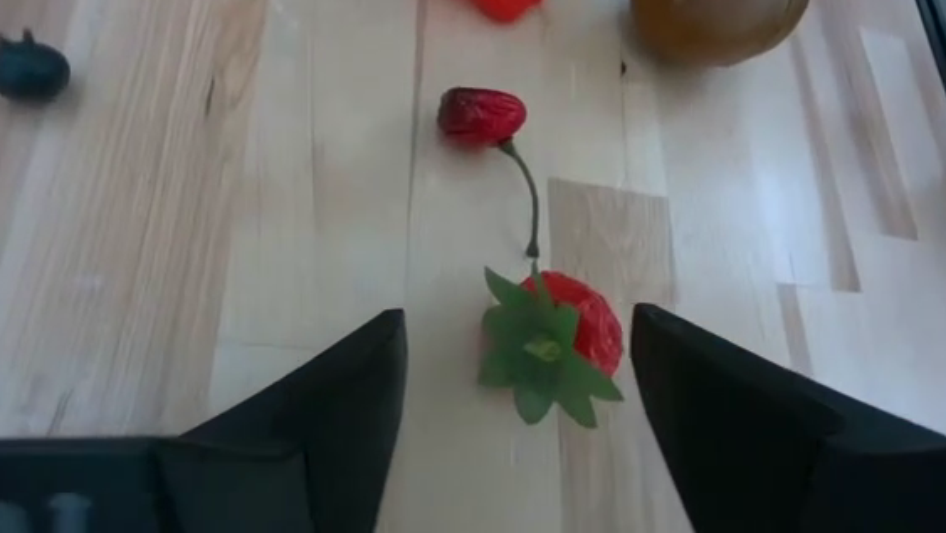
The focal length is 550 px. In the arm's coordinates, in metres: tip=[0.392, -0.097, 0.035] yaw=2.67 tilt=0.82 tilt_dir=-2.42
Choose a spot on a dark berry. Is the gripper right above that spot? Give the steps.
Dark berry: pixel (29, 71)
Going straight down, the gripper lands at: (451, 362)
Error right in the picture: about -0.104 m
Error up in the picture: about 0.055 m
Picture right, in the arm's axes = (cos(yaw), sin(yaw)) = (cos(2.67), sin(2.67)) = (-0.891, 0.454)
Picture up, in the arm's axes = (-sin(yaw), cos(yaw)) = (-0.454, -0.891)
Move = error right * picture right + error up * picture up = -0.104 * (-0.891, 0.454) + 0.055 * (-0.454, -0.891) = (0.068, -0.096) m
Target = tip + move = (0.392, -0.097) + (0.068, -0.096) = (0.460, -0.193) m
Distance to move = sqrt(0.068^2 + (-0.096)^2) = 0.118 m
Lined up (within 0.02 m)? 0.118 >= 0.02, so no
